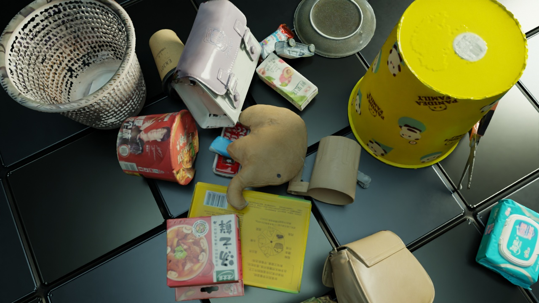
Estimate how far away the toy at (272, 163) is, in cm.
68.5
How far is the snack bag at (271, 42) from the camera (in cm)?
82.2
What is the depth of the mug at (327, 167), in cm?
71.1
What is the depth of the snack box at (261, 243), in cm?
67.7
